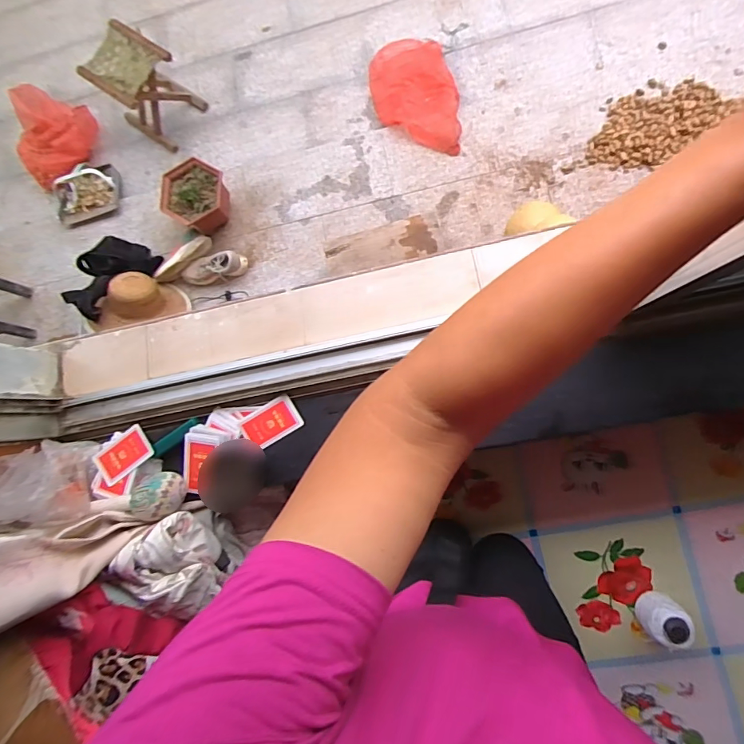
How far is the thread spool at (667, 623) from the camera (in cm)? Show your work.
Endpoints: (639, 597), (691, 645)
Physical span ≈ 13.2 cm
Apparent span = sqrt((691 - 639)^2 + (645 - 597)^2) = 71 px
Focal length ≈ 450 px
Depth = focal length * physical span / apparent span = 450 * 13.2 / 71 = 83.7 cm
